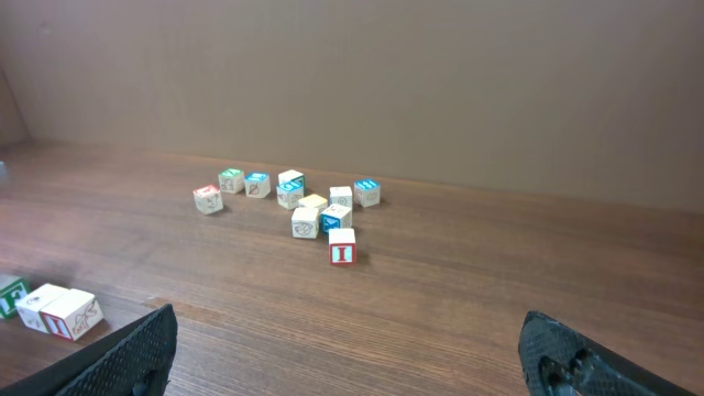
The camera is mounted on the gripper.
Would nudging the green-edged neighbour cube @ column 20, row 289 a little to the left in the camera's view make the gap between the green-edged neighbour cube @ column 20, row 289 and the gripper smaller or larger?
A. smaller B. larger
B.
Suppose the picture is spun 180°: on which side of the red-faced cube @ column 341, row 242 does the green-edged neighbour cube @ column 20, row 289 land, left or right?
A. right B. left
A.
